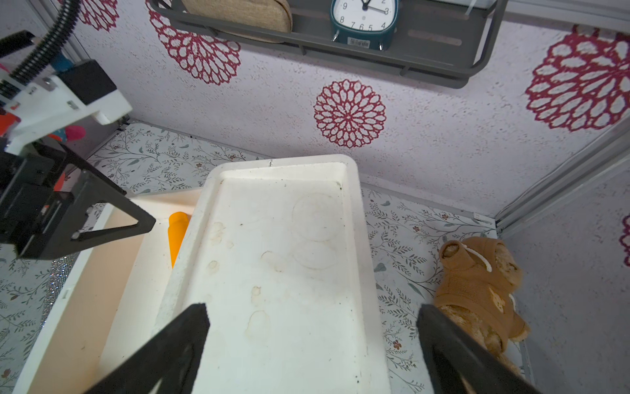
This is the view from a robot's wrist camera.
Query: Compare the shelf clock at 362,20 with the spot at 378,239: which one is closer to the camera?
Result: shelf clock at 362,20
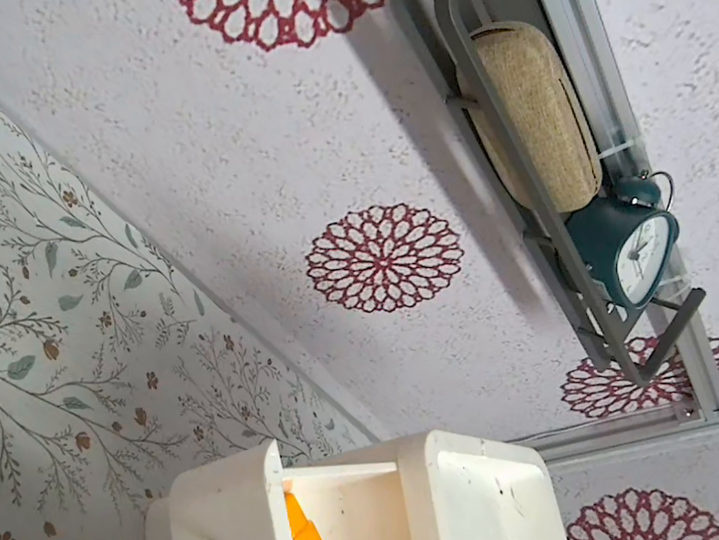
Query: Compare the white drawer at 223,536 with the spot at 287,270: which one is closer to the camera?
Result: white drawer at 223,536
